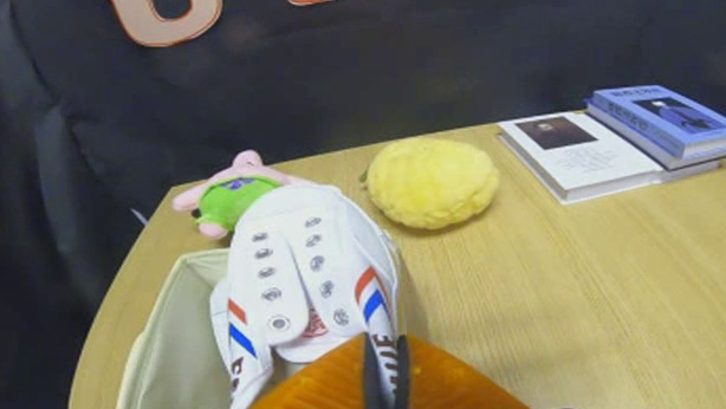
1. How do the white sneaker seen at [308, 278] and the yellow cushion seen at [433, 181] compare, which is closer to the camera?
The white sneaker
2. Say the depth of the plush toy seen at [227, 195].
0.526 m
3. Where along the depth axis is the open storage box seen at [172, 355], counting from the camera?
0.254 m
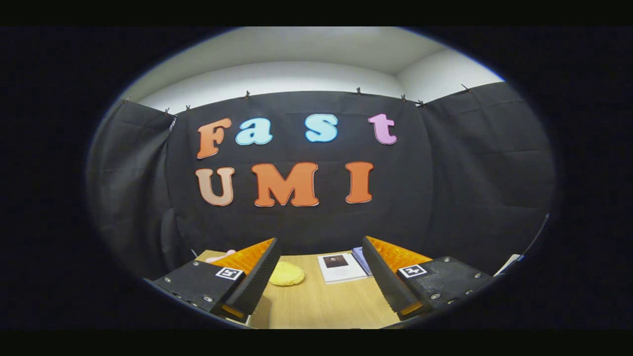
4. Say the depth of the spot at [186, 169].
0.822 m
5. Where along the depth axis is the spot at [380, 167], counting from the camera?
1.026 m
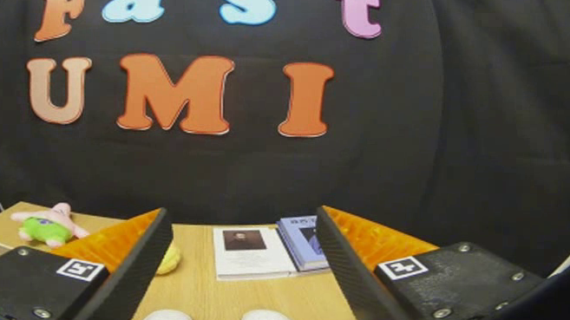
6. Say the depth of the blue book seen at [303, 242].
0.729 m
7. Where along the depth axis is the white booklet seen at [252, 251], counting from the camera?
0.762 m
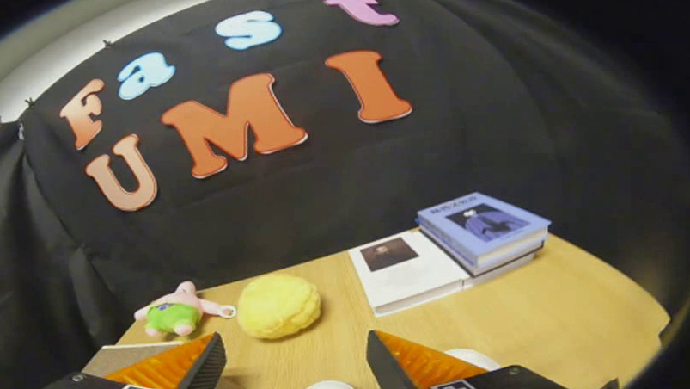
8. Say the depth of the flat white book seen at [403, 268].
0.525 m
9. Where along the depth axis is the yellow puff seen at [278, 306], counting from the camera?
0.404 m
